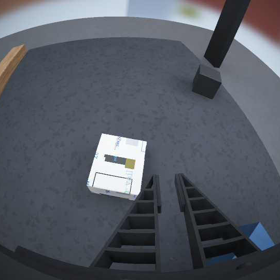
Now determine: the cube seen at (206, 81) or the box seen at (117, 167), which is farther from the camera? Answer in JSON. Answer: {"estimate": "cube"}
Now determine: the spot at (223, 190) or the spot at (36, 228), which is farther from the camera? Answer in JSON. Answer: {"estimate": "spot at (223, 190)"}
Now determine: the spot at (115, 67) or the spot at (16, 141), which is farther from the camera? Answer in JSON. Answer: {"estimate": "spot at (115, 67)"}
